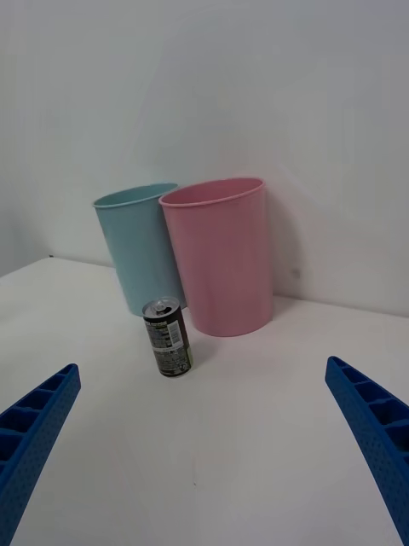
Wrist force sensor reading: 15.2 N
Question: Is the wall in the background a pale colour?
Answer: Yes, the wall in the background is pale.

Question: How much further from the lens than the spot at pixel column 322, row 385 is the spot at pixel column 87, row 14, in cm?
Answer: 20.4cm

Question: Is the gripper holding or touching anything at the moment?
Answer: No, the gripper is open and isn't holding or touching anything.

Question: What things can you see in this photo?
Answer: There are two bins, one light blue and one pink, and a dark drink can on a white surface by a white wall, with blue gripper fingers at the edges.

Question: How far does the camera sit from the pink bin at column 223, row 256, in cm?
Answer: 47.9cm

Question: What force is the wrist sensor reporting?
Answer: The wrist sensor is reporting a force of 15.2 N.

